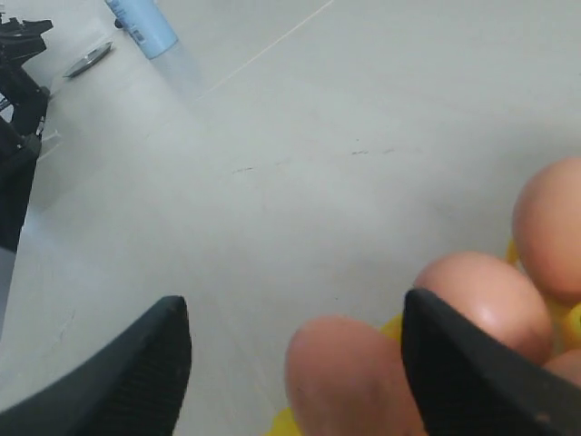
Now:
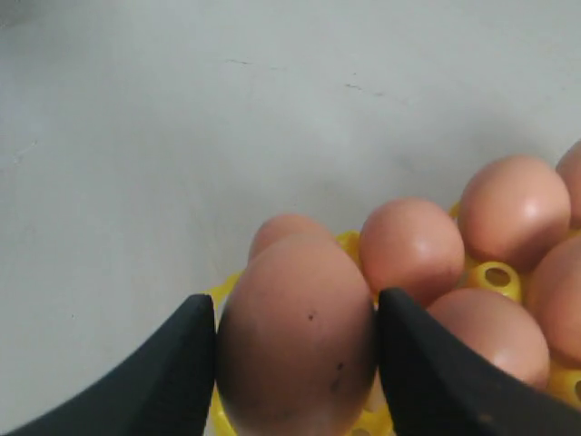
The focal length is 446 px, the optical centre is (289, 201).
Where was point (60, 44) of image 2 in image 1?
[85, 212]
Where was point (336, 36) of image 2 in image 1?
[329, 113]
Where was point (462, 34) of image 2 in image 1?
[452, 64]
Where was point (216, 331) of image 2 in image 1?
on the gripper
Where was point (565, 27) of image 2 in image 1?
[556, 19]
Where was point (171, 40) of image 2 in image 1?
[180, 172]
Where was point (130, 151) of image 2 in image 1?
[160, 293]
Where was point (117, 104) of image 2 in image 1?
[142, 249]
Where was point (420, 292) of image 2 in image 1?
hidden
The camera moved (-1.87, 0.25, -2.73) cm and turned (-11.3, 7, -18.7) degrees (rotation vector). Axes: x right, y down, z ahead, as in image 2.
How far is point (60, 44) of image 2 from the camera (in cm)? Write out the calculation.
In image 1: (85, 212)
Lens distortion: small
Corrected for the turn = (85, 212) rotated by (11.3, -7, 18.7) degrees = (31, 40)
Disparity in x = 31 - 60 = -29 px
Pixels from centre = 31 - 289 = -258 px
Depth = (focal length * move right - pixels from centre * move ahead) / disparity = (446 * (-1.87) - (-258) * (-2.73)) / (-29) = (-834.02 - 704.34) / (-29) = -1538.36 / (-29) = 53.0 cm
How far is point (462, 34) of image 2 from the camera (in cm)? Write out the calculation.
In image 1: (452, 64)
Lens distortion: small
Corrected for the turn = (452, 64) rotated by (11.3, -7, 18.7) degrees = (453, 25)
Disparity in x = 453 - 462 = -9 px, too small to triangulate
Estimated depth ≈ 40.4 cm
